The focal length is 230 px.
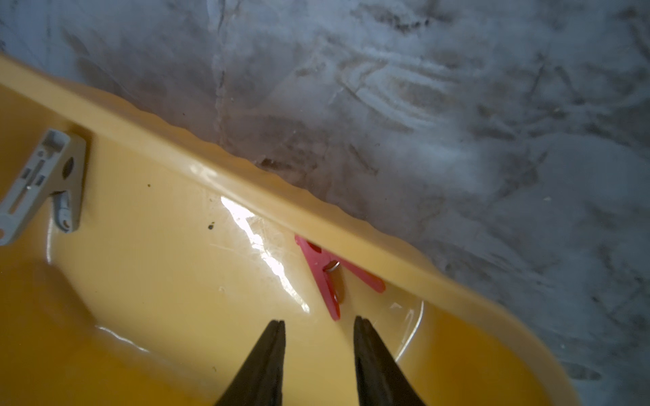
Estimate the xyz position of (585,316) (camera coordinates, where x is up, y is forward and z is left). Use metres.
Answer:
(-0.054, 0.114, -0.133)

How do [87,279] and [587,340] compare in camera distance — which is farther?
[87,279]

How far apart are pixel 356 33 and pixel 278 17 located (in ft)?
0.117

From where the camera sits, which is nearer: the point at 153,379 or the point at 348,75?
the point at 348,75

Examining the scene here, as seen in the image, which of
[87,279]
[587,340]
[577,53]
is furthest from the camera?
[87,279]

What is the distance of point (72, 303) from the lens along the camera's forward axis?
14.0 centimetres

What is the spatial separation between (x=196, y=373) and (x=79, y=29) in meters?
0.190

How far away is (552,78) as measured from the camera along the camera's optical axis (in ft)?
0.312

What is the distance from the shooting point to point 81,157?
0.389 feet

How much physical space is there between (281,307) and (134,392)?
0.100 m

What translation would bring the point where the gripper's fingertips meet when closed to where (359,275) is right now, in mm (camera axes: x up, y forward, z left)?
(15, 23, -19)

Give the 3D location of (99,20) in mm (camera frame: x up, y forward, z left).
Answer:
(83, 111, 108)

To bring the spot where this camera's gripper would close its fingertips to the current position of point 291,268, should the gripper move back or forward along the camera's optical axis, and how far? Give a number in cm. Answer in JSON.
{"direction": "forward", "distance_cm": 2.8}

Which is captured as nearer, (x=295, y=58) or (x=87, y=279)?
(x=295, y=58)

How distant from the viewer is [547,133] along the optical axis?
10.0 centimetres

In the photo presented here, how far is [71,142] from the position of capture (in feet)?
0.368

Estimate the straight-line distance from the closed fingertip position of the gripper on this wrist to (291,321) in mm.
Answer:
41

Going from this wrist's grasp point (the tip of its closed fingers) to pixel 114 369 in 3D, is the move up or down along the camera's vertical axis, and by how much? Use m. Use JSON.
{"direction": "down", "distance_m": 0.044}

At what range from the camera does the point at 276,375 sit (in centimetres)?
8.2

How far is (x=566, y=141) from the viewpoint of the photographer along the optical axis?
3.91 inches

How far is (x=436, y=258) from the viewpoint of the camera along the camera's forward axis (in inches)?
4.59

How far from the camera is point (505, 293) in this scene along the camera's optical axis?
0.116 metres

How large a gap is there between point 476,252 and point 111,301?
213mm

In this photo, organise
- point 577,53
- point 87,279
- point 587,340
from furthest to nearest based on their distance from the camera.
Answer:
point 87,279 → point 587,340 → point 577,53

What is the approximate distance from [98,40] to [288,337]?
17.6 centimetres

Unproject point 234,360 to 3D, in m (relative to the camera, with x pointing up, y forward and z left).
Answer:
(-0.092, 0.141, 0.053)

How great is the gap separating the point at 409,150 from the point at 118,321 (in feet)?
0.648
